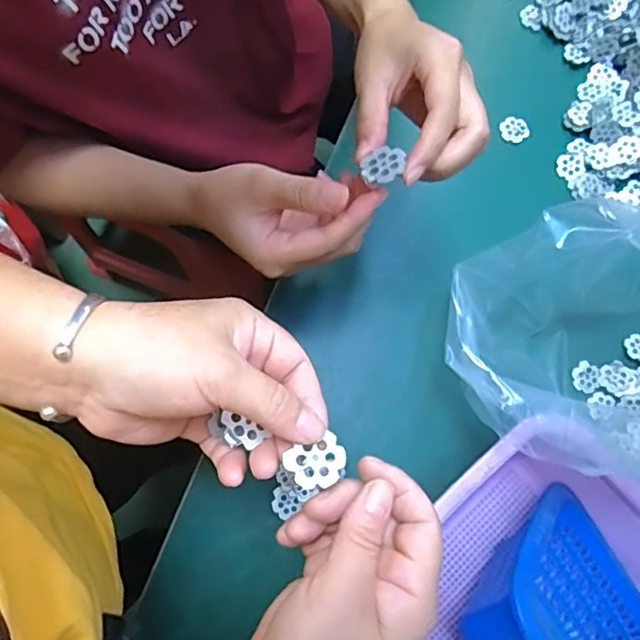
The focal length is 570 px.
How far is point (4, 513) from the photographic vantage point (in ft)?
0.798

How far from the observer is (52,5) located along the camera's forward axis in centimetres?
33.0

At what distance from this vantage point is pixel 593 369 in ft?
1.616

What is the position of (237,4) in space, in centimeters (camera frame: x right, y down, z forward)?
(-6.4, -24.6, 44.4)

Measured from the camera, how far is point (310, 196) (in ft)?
1.033

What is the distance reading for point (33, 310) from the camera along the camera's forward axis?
0.225 m

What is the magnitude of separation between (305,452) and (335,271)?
265 mm

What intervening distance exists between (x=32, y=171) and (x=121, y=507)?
46.6cm

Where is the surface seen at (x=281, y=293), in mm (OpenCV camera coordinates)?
(-34, -23, 497)

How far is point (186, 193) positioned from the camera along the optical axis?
1.189 feet

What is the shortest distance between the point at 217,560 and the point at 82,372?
0.280m

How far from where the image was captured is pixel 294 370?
27.0 cm

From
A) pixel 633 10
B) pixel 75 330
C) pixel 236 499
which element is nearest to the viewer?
pixel 75 330

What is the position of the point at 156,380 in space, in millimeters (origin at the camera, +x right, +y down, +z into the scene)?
(-65, 24, 225)

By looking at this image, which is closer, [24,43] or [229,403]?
[229,403]

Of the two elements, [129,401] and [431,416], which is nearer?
[129,401]

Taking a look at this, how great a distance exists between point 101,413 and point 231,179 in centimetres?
16.2

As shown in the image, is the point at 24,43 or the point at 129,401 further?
the point at 24,43

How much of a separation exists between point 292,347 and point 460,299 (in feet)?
0.681

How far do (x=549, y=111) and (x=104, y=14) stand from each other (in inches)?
15.52

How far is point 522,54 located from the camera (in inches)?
21.57

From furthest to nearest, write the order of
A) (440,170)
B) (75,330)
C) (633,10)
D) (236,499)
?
(633,10)
(236,499)
(440,170)
(75,330)

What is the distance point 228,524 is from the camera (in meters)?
0.453
